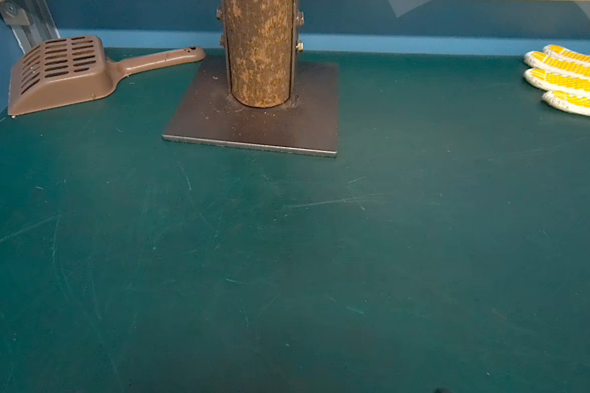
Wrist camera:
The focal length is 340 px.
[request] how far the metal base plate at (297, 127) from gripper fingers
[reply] 21.4 centimeters
